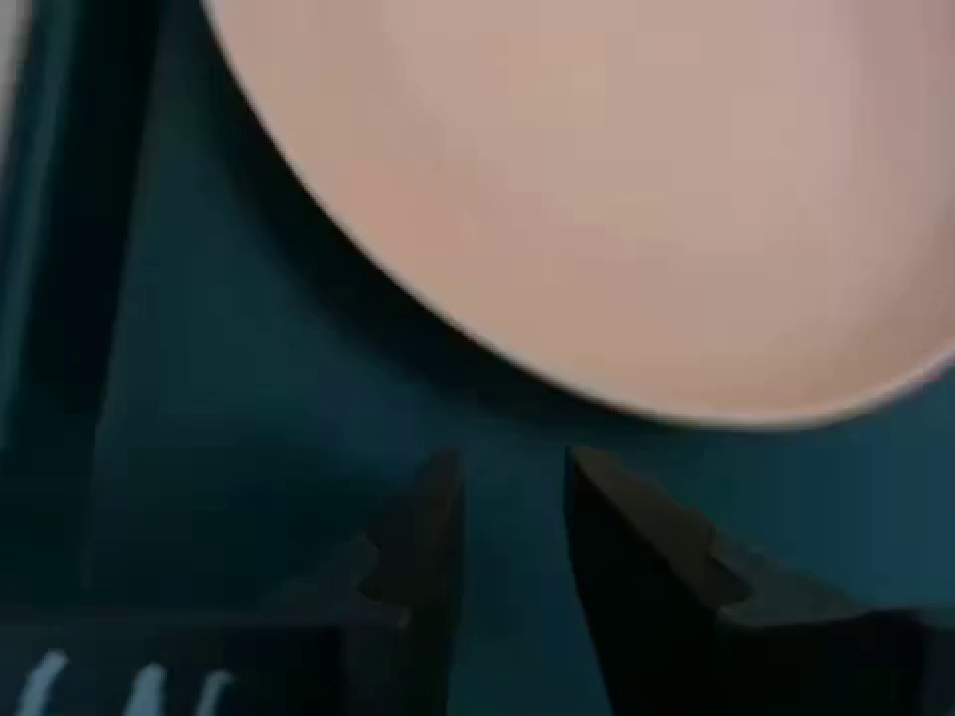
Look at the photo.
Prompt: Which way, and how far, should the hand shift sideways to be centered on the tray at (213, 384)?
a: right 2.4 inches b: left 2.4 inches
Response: b

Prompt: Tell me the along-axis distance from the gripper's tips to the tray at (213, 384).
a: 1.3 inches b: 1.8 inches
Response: a

